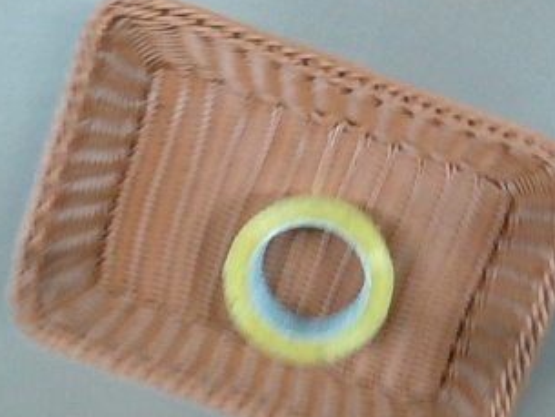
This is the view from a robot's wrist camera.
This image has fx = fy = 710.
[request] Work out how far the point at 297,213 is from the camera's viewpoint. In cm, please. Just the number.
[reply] 48.5
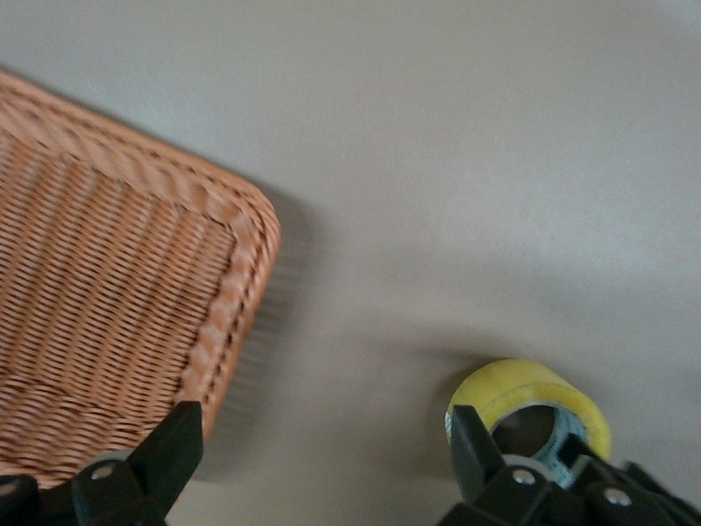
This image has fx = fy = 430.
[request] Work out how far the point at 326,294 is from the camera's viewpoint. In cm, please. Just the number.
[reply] 32.9
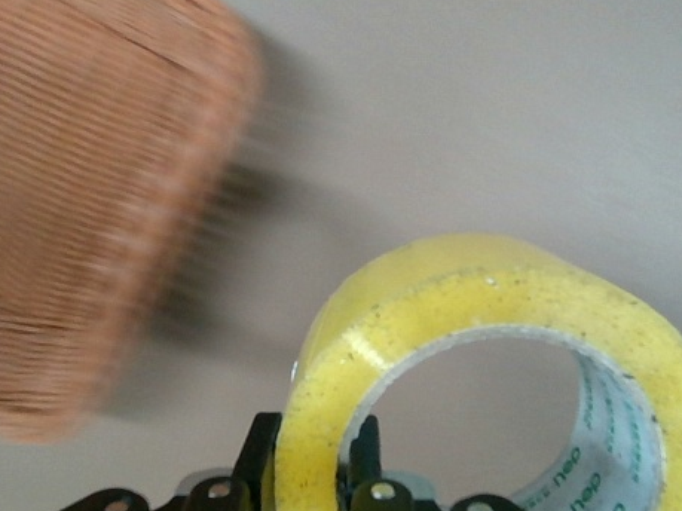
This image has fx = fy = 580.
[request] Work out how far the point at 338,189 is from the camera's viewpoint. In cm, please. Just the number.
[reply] 32.1
